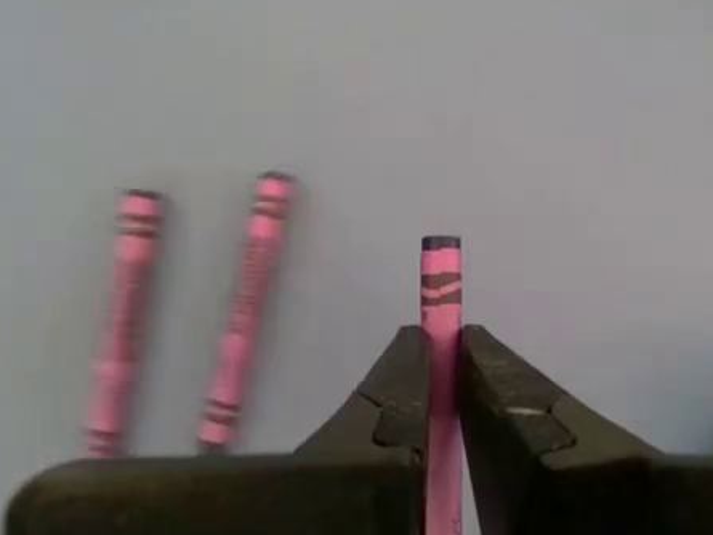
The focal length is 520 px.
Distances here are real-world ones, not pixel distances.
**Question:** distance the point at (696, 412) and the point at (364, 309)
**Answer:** 12.1 centimeters

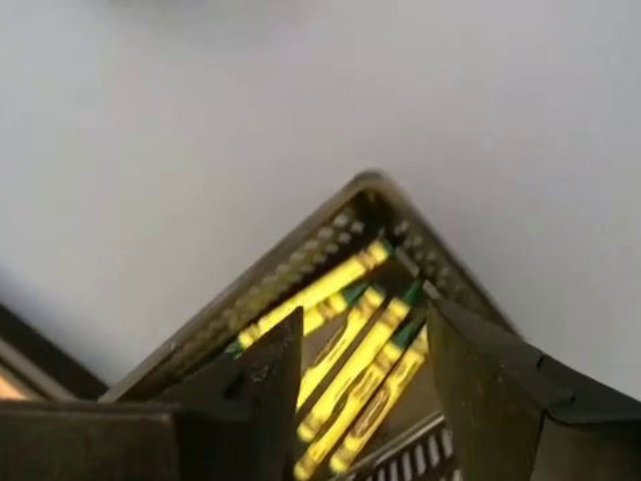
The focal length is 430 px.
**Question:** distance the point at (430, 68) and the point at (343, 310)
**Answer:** 11.0 centimeters

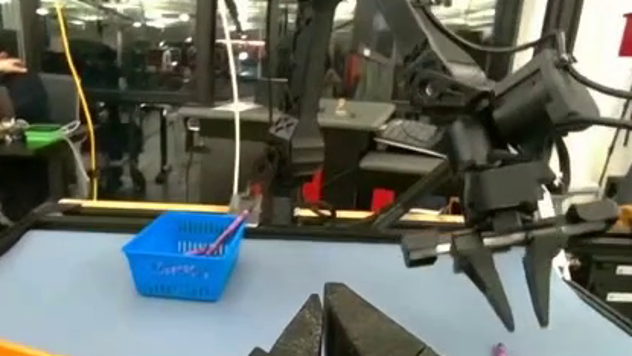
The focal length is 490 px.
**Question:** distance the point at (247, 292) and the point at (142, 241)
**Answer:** 13.8 centimeters

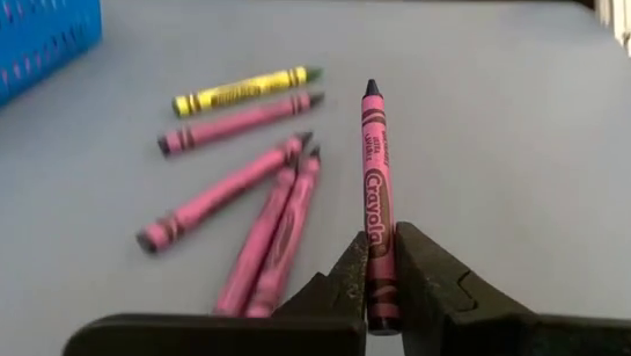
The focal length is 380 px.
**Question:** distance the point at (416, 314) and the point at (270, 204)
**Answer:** 8.7 centimeters

